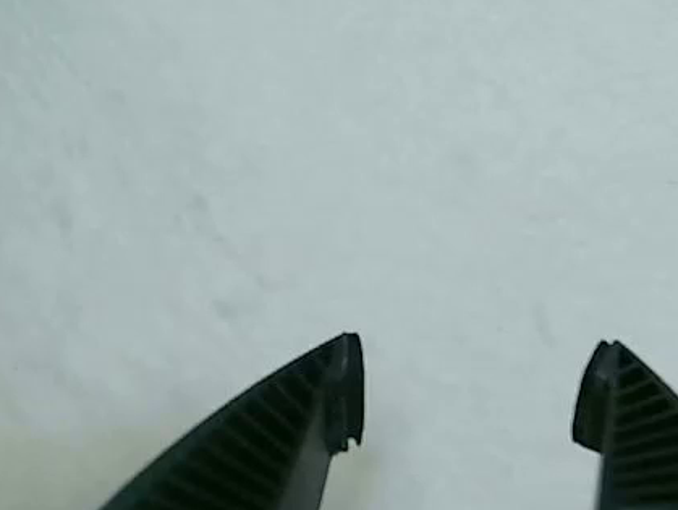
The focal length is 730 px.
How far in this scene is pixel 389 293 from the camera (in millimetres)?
215

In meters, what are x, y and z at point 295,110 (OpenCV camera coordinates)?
(-0.014, -0.047, 0.240)

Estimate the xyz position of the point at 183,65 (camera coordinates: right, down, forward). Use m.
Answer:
(-0.052, -0.063, 0.253)

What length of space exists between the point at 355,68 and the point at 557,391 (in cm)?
12.1

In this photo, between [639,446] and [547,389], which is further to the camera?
[547,389]

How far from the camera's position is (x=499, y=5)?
0.784ft

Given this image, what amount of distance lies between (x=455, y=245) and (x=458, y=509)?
0.075 metres

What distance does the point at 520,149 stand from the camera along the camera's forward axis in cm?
22.2

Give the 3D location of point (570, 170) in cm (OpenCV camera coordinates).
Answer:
(7.0, -2.6, 21.7)

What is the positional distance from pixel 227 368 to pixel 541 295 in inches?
3.70

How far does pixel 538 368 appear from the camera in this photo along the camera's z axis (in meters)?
0.201

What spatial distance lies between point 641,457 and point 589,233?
0.122 metres

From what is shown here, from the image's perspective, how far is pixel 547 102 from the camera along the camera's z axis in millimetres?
225

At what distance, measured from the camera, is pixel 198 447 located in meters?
0.106

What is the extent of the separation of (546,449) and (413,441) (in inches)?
1.43

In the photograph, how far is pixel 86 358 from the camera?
0.226 m

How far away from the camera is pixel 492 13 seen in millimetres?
239

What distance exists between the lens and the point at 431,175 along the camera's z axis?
8.84 inches

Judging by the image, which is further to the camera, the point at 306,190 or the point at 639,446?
the point at 306,190

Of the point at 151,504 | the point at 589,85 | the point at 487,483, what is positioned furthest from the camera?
the point at 589,85

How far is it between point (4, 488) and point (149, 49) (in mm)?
146

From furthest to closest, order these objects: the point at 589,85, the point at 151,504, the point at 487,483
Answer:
1. the point at 589,85
2. the point at 487,483
3. the point at 151,504

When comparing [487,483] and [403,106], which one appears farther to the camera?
[403,106]
